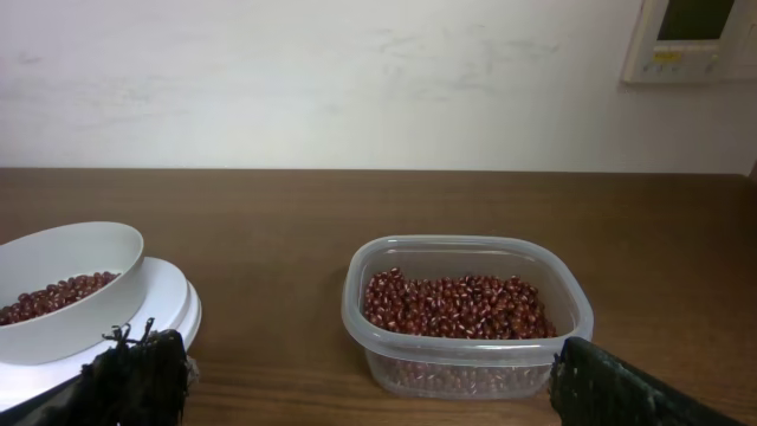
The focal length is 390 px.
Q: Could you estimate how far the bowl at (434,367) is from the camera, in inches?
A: That's 9.3 in.
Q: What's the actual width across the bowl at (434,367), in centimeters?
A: The bowl at (434,367): about 15.6 cm.
